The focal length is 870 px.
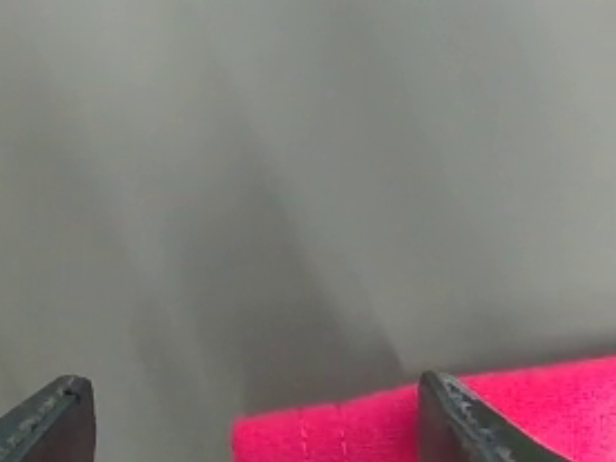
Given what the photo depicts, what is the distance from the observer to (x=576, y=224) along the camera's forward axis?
0.515 feet

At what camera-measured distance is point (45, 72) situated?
0.554 ft

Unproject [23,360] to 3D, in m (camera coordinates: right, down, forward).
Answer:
(-0.057, 0.026, 0.169)

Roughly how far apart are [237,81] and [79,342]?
2.32 inches

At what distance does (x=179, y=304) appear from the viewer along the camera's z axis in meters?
0.17

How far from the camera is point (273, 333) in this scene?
163 millimetres

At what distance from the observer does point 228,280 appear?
0.539ft

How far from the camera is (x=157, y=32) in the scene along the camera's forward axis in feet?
0.54

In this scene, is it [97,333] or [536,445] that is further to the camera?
[97,333]

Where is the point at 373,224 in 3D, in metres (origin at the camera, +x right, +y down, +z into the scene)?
(0.012, -0.001, 0.161)

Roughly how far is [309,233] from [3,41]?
71mm

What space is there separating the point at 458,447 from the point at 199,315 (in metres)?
0.07

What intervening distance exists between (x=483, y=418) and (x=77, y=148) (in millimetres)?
94

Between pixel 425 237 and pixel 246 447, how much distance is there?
0.168ft

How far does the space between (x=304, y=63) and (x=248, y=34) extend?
1.2cm

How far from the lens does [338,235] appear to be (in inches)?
6.37

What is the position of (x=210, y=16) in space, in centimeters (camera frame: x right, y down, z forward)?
(-1.8, -4.0, 16.5)

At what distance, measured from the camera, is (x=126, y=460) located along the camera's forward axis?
16.7cm

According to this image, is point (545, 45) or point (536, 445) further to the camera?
point (545, 45)

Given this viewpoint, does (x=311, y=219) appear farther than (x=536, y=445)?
Yes

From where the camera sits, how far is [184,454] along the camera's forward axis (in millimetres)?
165
